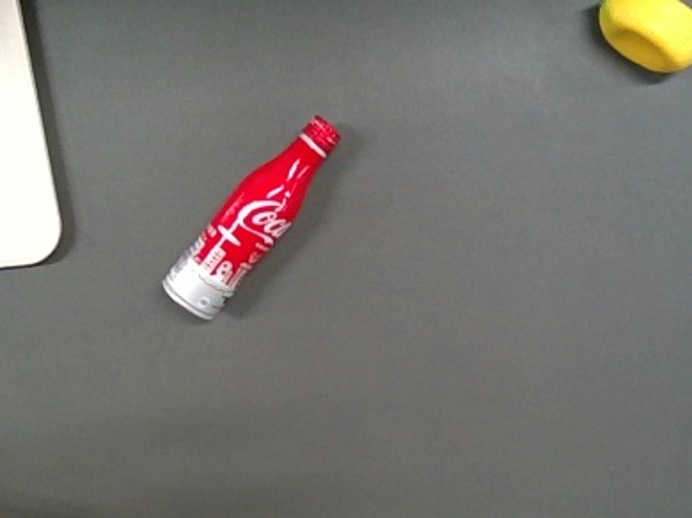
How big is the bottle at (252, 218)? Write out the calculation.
Physical size ≈ 18.8 cm
Opposite edges: (182, 304), (330, 126)
Apparent size = √((330 - 182)² + (304 - 126)²) = 231 px
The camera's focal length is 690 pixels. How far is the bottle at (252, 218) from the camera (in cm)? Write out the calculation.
Depth = focal length × physical size / apparent size = 690 × 18.8 / 231 = 56.2 cm
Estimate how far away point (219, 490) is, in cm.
64.5
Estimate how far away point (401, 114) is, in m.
0.575
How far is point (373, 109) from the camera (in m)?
0.574
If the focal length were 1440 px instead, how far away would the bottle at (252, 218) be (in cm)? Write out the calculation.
Depth = focal length × physical size / apparent size = 1440 × 18.8 / 231 = 117.2 cm
